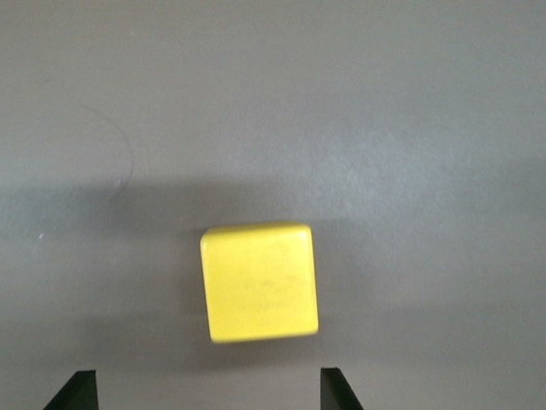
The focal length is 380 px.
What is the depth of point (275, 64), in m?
0.202
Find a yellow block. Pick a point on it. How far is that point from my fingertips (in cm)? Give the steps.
Where the fingertips would meet: at (209, 376), depth: about 16.4 cm
Yellow block: at (258, 265), depth: about 16.3 cm
Forward = object depth - fingertip depth = 16.3 - 16.4 = -0.1 cm
Right of the fingertips: about 2.1 cm
Down from the fingertips: about -4.8 cm
Total distance = sqrt(forward^2 + right^2 + down^2) = sqrt((-0.1)^2 + 2.1^2 + (-4.8)^2) = 5.2 cm
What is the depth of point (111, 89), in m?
0.209
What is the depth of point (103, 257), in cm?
21.6
